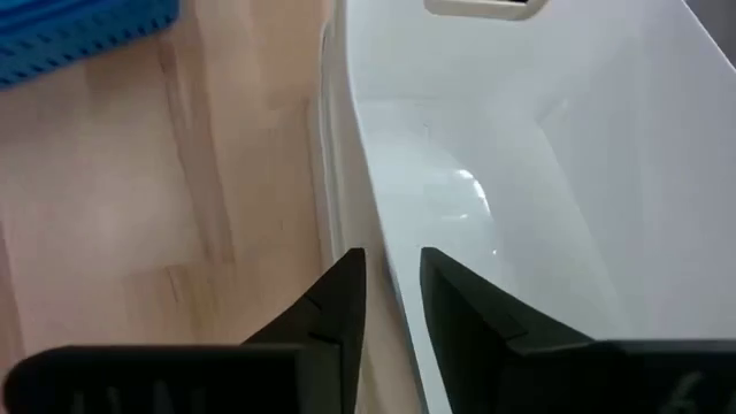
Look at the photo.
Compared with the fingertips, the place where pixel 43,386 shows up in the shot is lower.
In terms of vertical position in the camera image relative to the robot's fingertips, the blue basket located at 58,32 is further up.
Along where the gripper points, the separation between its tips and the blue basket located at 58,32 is 7 centimetres.
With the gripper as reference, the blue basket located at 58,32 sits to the left.
